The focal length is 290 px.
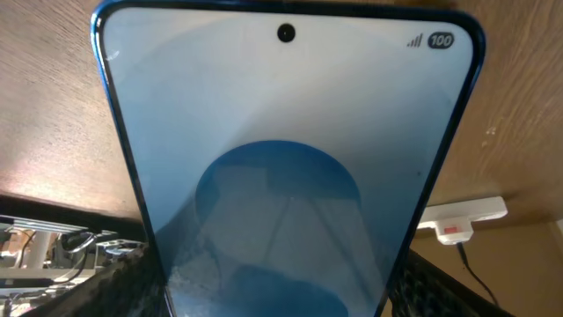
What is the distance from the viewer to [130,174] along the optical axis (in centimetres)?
7.3

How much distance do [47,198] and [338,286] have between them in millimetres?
382

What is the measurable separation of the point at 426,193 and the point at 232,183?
4.9 cm

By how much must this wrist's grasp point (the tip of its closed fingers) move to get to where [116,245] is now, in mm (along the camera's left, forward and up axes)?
(257, 346, -100)

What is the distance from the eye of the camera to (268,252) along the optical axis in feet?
0.274

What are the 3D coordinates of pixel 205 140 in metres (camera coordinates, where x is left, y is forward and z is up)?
(0.018, 0.067, 0.004)

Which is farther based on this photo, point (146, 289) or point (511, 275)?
point (511, 275)

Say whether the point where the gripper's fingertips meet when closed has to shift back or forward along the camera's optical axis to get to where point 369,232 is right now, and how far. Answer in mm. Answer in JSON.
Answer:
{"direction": "back", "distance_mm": 17}

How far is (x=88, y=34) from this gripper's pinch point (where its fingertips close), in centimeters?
13.4

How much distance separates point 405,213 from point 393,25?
46 millimetres

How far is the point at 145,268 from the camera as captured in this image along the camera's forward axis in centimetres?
7.8

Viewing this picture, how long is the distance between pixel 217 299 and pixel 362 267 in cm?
4.8

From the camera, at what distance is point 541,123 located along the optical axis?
0.771 feet

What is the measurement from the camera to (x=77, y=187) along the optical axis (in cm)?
30.3

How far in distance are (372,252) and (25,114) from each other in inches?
8.87

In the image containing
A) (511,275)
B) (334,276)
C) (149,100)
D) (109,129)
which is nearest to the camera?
(149,100)

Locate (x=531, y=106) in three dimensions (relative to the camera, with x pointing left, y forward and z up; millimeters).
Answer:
(-184, 209, 39)

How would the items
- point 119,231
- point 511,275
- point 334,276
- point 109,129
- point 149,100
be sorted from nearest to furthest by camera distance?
point 149,100 → point 334,276 → point 109,129 → point 119,231 → point 511,275

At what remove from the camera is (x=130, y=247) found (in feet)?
1.501

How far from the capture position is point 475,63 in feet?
0.186

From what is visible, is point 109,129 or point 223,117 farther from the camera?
point 109,129

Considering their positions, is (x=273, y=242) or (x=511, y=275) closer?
(x=273, y=242)

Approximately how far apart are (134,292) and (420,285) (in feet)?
0.249

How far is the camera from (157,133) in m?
0.067

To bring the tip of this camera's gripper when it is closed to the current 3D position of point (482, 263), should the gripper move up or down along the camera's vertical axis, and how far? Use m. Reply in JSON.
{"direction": "down", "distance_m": 0.236}

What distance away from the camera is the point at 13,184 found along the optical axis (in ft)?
0.947

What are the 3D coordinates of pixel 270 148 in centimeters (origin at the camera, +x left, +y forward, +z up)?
(0.3, 6.8, 0.3)
